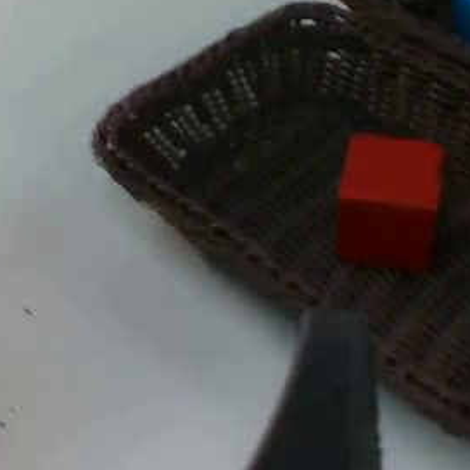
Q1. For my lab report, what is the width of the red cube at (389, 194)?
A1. Probably around 0.050 metres.

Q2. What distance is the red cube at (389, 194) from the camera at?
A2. Somewhere near 0.529 metres.

